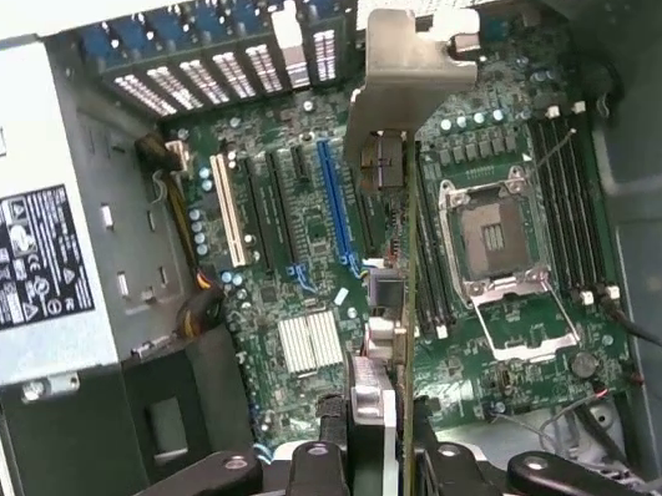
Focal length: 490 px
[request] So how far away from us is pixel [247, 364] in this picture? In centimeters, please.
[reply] 39 cm
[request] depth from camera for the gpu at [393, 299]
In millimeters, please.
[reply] 136 mm
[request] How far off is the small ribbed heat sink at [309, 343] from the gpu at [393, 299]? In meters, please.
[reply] 0.26 m
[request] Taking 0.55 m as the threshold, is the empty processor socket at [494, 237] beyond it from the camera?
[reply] no
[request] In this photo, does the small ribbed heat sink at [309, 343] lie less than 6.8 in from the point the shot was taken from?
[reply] no
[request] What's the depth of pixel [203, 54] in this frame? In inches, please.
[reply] 11 in
